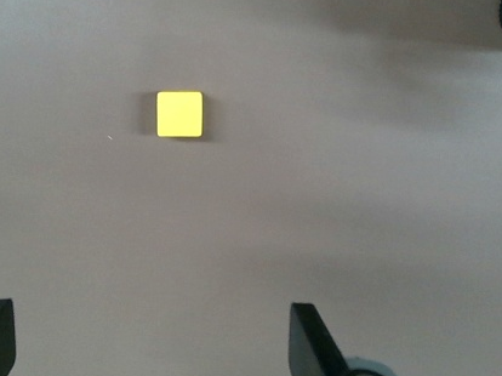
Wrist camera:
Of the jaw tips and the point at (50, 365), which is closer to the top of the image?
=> the jaw tips
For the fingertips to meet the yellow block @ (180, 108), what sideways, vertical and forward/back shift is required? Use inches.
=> right: 0 in, up: 2 in and forward: 14 in
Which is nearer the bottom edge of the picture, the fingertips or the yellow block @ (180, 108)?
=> the fingertips
